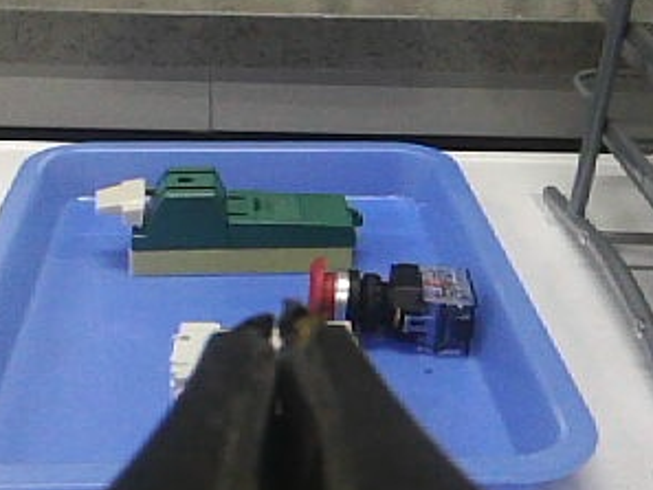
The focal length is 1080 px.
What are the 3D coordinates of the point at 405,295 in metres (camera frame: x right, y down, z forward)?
(0.037, 0.023, 0.508)

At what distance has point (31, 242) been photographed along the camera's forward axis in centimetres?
56.7

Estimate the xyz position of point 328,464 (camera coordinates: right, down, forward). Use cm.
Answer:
(0.0, 1.8, 8.9)

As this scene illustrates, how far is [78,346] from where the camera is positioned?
50.8 cm

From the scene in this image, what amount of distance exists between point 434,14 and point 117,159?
0.24 metres

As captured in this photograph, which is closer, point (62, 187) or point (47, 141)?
point (62, 187)

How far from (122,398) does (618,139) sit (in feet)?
0.98

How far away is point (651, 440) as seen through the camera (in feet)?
1.53

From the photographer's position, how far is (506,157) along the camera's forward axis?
74.3cm

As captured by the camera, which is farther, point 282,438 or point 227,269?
point 227,269

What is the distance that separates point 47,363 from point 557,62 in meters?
0.41

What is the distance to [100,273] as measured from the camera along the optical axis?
0.57m

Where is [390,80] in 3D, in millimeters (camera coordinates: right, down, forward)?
(44, -113, 737)

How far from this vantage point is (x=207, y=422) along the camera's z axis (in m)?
0.10

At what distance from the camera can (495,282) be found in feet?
1.70

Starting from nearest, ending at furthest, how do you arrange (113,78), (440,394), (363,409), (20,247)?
(363,409) → (440,394) → (20,247) → (113,78)

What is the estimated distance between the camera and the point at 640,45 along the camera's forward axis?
0.54 meters

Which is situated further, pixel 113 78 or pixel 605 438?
pixel 113 78

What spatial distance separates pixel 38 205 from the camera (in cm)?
59.6

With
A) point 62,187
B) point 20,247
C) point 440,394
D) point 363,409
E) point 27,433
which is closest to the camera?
point 363,409

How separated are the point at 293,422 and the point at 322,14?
63.5 centimetres

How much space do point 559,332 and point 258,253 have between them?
15.8 cm

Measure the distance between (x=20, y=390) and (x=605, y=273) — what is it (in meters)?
0.30
